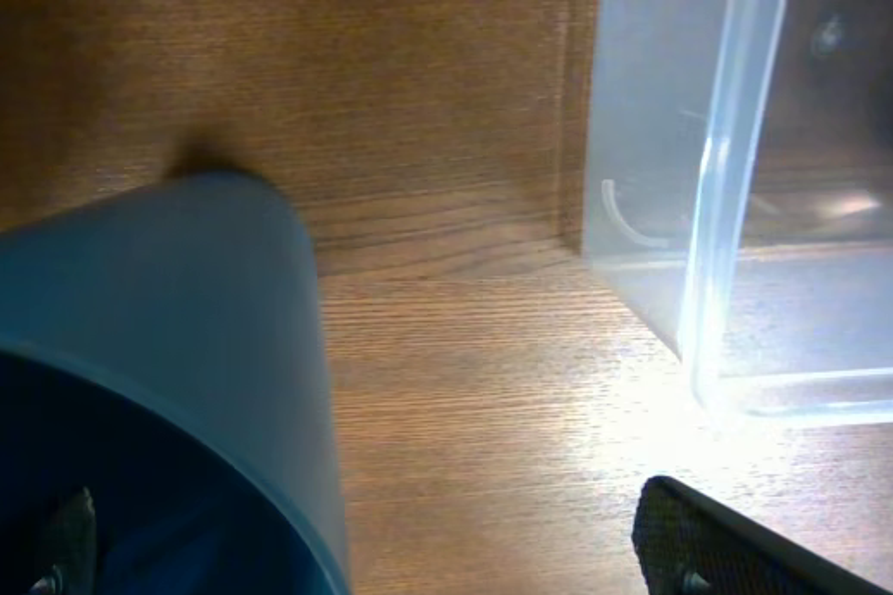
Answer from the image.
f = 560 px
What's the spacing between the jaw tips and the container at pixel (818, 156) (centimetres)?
Around 23.2 centimetres to the container at pixel (818, 156).
